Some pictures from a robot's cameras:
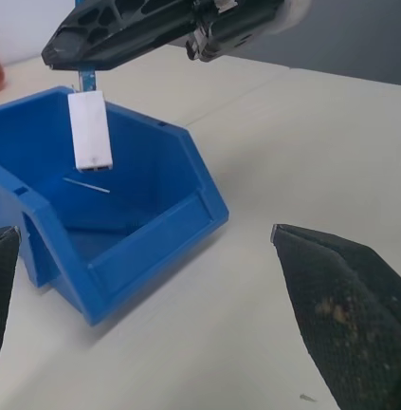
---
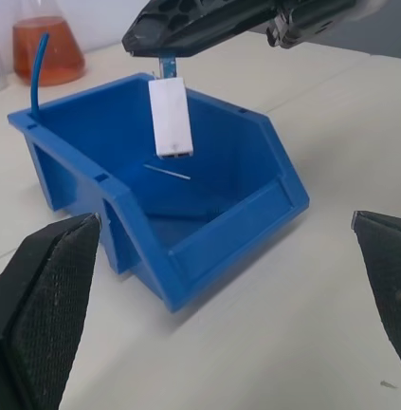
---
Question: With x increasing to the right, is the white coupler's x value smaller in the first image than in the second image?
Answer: yes

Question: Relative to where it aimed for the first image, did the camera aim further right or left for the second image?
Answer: left

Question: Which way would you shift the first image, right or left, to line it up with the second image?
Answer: right

